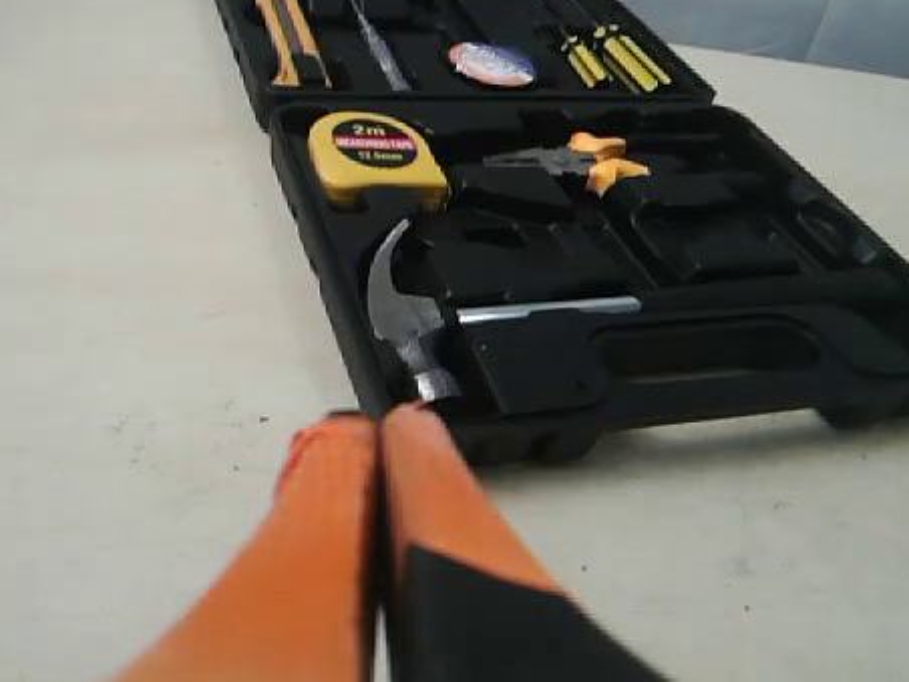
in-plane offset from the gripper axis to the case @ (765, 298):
158 mm to the right; 98 mm down
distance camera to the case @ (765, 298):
402 mm
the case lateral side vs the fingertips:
right
